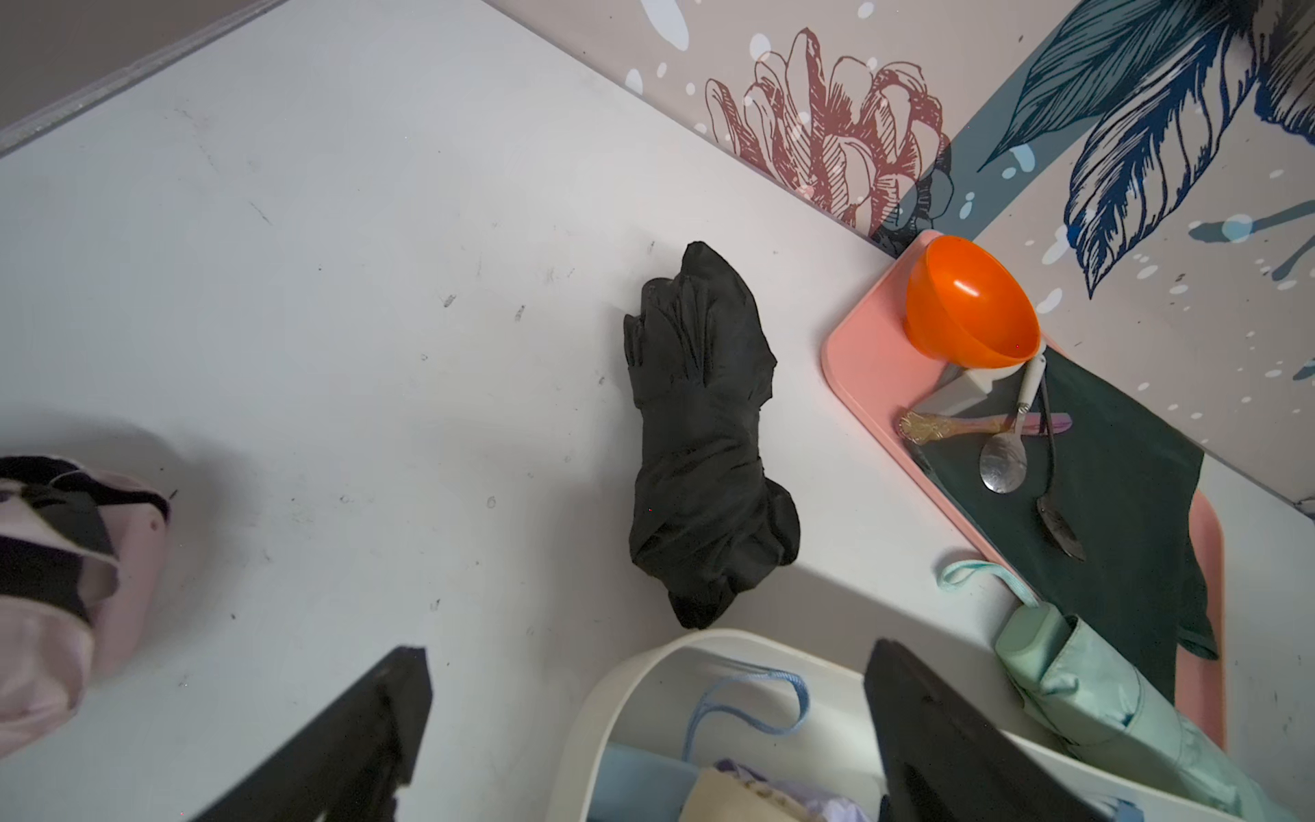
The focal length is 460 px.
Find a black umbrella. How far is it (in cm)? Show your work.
Pixel: (705, 442)
Opposite edges: (677, 273), (725, 610)
Size in the image = √((725 - 677)² + (610 - 273)²) = 340 px
Physical size ≈ 17.3 cm
Depth = focal length × physical size / size in the image = 460 × 17.3 / 340 = 23.4 cm
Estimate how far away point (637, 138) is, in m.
0.39
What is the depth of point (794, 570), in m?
0.28
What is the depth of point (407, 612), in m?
0.20
